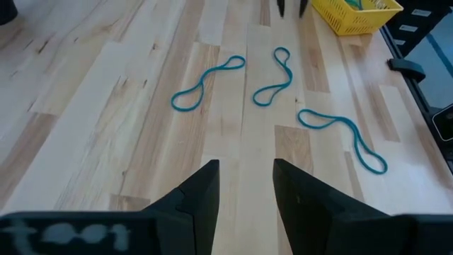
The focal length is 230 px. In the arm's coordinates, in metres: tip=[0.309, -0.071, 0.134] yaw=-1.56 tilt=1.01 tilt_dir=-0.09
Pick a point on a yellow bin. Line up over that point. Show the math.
Yellow bin: pixel (351, 21)
Spot straight below the gripper: (217, 237)
Gap right in the image: about 0.226 m
Gap up in the image: about 0.351 m
Image right, in the arm's axes = (cos(yaw), sin(yaw)) = (cos(-1.56), sin(-1.56)) = (0.011, -1.000)
Image up, in the arm's axes = (-sin(yaw), cos(yaw)) = (1.000, 0.011)
Move = gap right * image right + gap up * image up = 0.226 * (0.011, -1.000) + 0.351 * (1.000, 0.011) = (0.353, -0.222) m
New position = tip + move = (0.309, -0.071) + (0.353, -0.222) = (0.662, -0.293) m
Length of the move = sqrt(0.353^2 + (-0.222)^2) = 0.417 m
Lined up before moving (within 0.02 m)? 0.417 >= 0.02, so no
